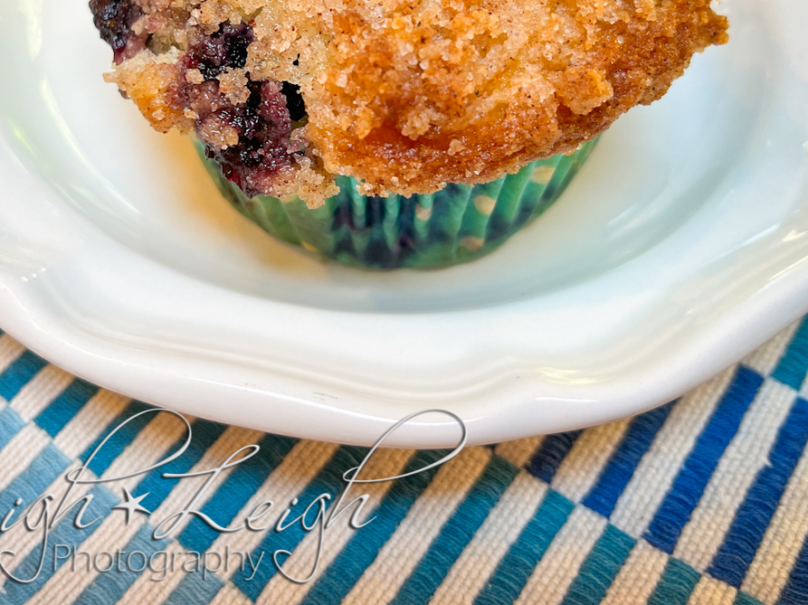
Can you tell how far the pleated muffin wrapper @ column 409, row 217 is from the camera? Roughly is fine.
0.17 m.
